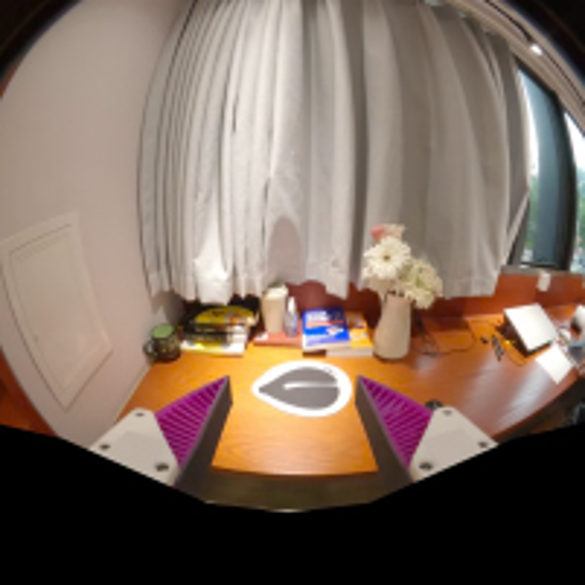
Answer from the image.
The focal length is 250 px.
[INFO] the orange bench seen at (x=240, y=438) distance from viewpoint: 0.502 metres
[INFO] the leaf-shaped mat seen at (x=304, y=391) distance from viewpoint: 0.637 metres
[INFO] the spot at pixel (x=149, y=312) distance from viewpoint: 0.718 metres
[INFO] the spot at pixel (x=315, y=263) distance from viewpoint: 0.841 metres
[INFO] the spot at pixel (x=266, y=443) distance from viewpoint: 0.492 metres
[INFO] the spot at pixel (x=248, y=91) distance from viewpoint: 0.508 metres
